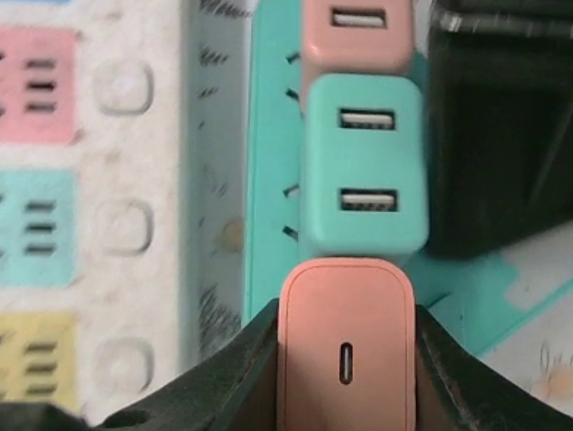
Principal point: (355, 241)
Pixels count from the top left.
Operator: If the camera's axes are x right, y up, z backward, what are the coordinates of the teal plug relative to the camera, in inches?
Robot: (0.1, 0.6, -4.7)
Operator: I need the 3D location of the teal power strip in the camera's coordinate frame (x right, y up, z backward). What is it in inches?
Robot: (-1.0, 1.0, -6.7)
